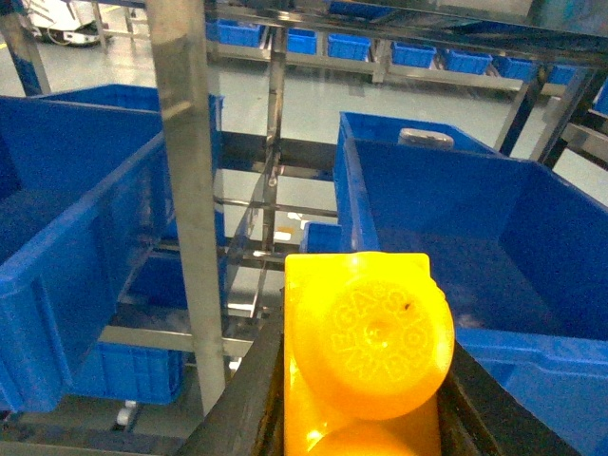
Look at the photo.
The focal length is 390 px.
How much extra distance from the camera does the point at x=569, y=124 have compared with the point at x=347, y=283? Reply in plain English.

The range offset of the point at x=569, y=124 beyond the point at x=347, y=283 is 0.909 m.

How much extra distance from the camera does the point at x=517, y=104 have compared with the yellow block at x=372, y=327? Reply in plain English.

The range offset of the point at x=517, y=104 beyond the yellow block at x=372, y=327 is 0.954 m.

How much extra distance from the camera does the point at x=217, y=312 have compared with the steel post at x=189, y=190? Reply in plain English.

The range offset of the point at x=217, y=312 beyond the steel post at x=189, y=190 is 0.103 m.

How much extra distance from the camera does the point at x=521, y=288 have compared with the point at x=404, y=328? Reply in plain English.

The range offset of the point at x=521, y=288 beyond the point at x=404, y=328 is 0.574 m.

Along the viewing direction, how far away is the point at x=105, y=88? Reply in plain English.

From the lens, the point at x=105, y=88 is about 1.035 m away.

